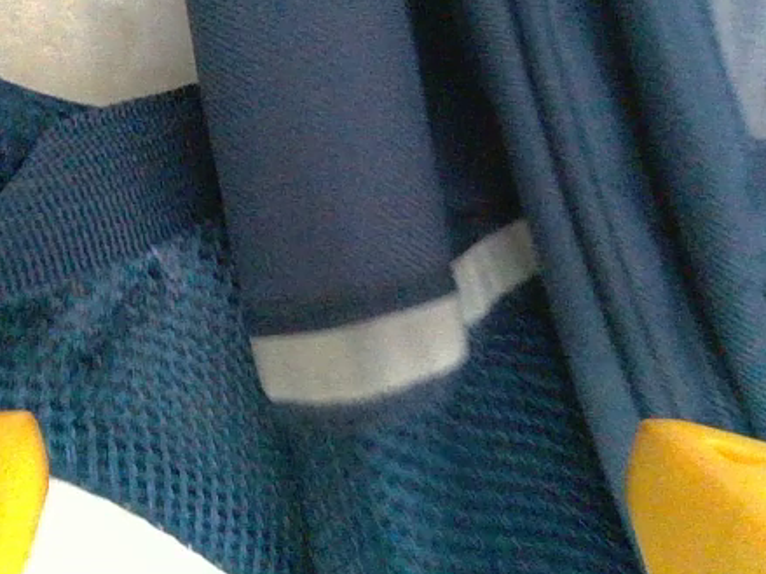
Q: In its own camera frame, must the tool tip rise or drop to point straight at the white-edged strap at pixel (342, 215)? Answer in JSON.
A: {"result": "up"}
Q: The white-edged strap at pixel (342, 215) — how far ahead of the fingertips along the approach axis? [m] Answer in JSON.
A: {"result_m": 0.018}
